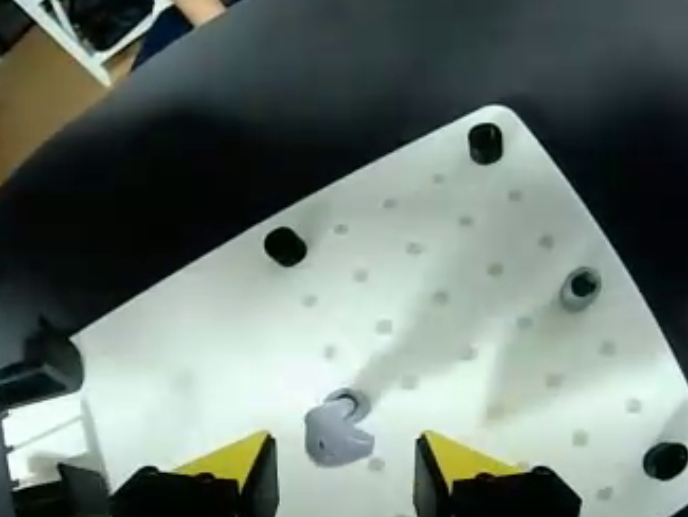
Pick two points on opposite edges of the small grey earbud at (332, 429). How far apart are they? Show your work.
Real size: about 1.4 cm
Edges: (305, 429), (360, 429)
Size in the image = 360 - 305 = 55 px
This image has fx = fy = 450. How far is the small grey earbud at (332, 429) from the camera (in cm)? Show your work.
Distance from the camera = focal length * real size / size in the image = 450 * 1.4 / 55 = 11.5 cm
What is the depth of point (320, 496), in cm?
13.2
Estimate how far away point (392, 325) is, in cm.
14.5
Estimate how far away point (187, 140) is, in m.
0.215
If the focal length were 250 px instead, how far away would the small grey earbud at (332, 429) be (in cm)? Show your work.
Distance from the camera = focal length * real size / size in the image = 250 * 1.4 / 55 = 6.4 cm
